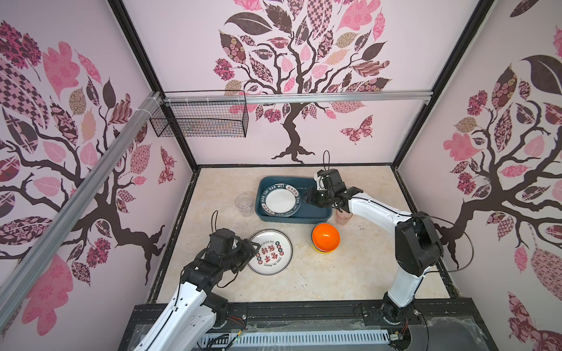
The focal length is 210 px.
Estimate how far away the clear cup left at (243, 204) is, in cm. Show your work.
Actual span ≈ 11.2 cm
Edges: (243, 193), (243, 216)
Span in the image = 216 - 193 = 23 px
Distance = focal length · actual span / span in the image = 210 · 11.2 / 23 = 102.3 cm
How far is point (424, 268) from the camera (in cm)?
49.5
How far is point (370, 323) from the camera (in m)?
0.738
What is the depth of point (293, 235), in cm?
96.7
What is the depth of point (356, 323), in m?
0.741
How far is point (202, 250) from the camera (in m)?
0.599
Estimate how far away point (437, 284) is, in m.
0.831
